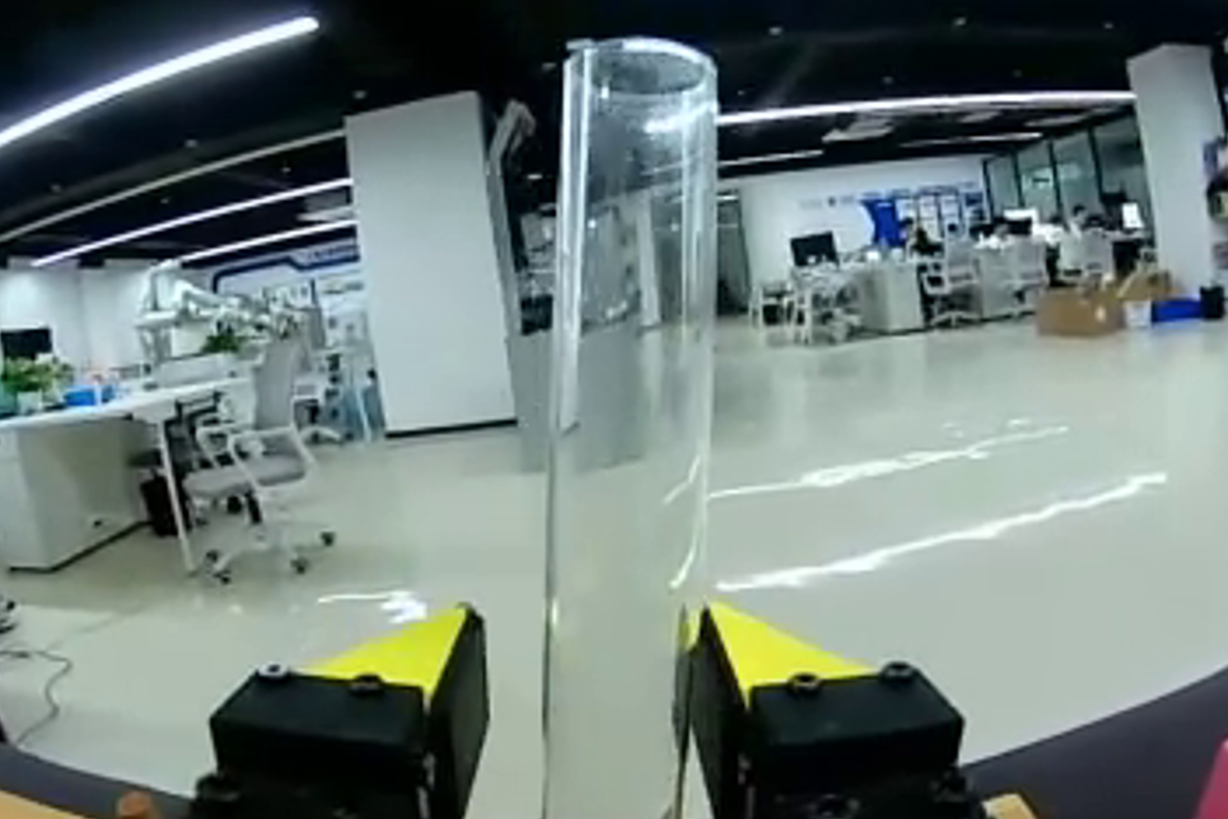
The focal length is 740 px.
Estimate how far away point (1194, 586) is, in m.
1.490
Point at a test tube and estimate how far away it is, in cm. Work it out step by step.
Pixel: (634, 274)
Opposite edges: (549, 513), (703, 519)
Size in the image = sqrt((703 - 549)^2 + (519 - 513)^2) = 154 px
Physical size ≈ 1.9 cm
Distance from the camera = focal length * physical size / size in the image = 740 * 1.9 / 154 = 9.1 cm
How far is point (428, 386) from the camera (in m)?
4.924
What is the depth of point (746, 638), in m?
0.092
